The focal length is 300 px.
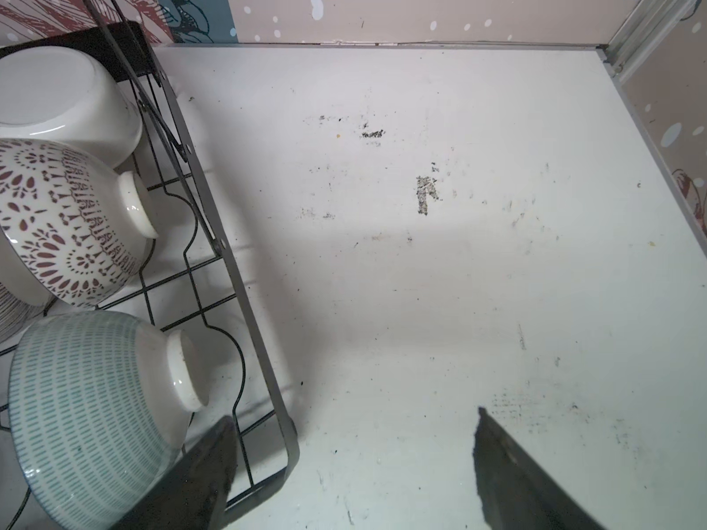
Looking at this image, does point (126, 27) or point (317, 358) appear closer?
point (317, 358)

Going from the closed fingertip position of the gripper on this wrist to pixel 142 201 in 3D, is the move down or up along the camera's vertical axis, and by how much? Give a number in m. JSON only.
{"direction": "up", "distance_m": 0.092}

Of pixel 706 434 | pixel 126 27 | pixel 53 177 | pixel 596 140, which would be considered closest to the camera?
pixel 53 177

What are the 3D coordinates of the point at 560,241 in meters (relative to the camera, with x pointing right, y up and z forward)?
(0.213, 0.023, 0.303)

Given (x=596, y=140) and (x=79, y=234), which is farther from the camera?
(x=596, y=140)

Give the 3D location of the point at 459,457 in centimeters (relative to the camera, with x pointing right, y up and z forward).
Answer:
(8.1, -13.8, 22.9)

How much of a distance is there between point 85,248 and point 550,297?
365mm

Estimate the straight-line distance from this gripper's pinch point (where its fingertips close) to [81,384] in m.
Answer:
0.132

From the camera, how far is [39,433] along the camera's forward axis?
0.126 metres

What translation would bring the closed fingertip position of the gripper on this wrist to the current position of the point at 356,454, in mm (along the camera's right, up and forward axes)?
(3, -85, 132)

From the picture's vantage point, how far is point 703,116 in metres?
0.361

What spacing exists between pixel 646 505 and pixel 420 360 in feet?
0.625

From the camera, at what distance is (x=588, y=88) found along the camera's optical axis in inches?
15.33

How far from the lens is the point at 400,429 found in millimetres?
234

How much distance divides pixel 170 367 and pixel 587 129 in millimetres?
486

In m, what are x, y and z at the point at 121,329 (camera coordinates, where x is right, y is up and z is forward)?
(-0.127, -0.033, 0.165)

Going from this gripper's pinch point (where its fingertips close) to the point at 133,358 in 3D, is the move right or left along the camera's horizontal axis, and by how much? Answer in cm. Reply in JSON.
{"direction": "left", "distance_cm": 11.4}

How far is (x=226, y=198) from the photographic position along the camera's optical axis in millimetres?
303

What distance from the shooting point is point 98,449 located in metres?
0.136

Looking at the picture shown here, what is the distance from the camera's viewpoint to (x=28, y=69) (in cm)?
24.8

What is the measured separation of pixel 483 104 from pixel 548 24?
0.187 meters

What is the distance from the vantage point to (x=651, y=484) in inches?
8.99

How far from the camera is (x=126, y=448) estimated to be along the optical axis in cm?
14.3

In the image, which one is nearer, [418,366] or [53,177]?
[53,177]

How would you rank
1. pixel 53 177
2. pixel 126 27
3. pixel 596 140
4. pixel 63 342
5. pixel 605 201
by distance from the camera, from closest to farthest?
pixel 63 342 < pixel 53 177 < pixel 126 27 < pixel 605 201 < pixel 596 140

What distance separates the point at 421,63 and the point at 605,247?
0.302m

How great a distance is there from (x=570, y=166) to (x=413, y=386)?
298 millimetres
